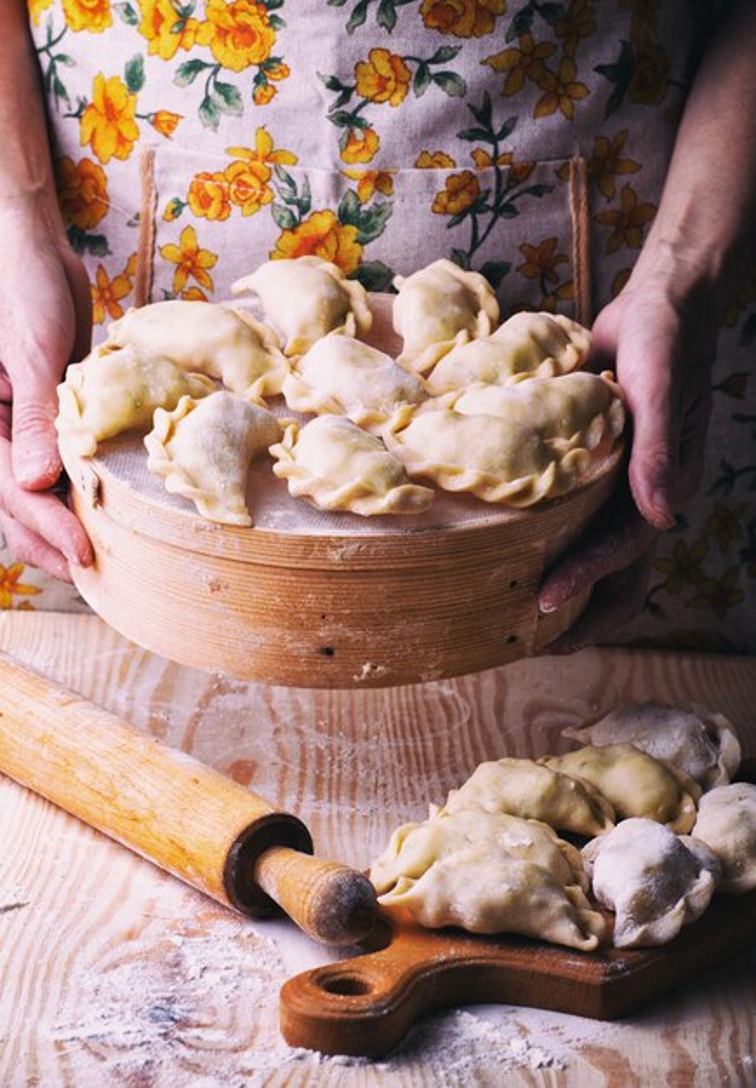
Quick one: depth of the pile of dumplings at [350, 391]? No need to be exact. Tell me briefly. -> Close to 99 centimeters.
If I'm looking through this camera, how far away is the raw dumpling at [499, 899]? No need to be exact. Answer in a sentence. -> The camera is 91 centimeters from the raw dumpling at [499, 899].
how far is it the apron pocket at [364, 223] to the pile of dumplings at [350, 391]
No need to be exact. Tell me briefly. -> Roughly 17 centimeters in a straight line.
Find the real distance, not the image one, between the raw dumpling at [499, 899] and the point at [202, 278]. No need to be exact. Tell me briefly. -> Estimated: 39 centimeters.
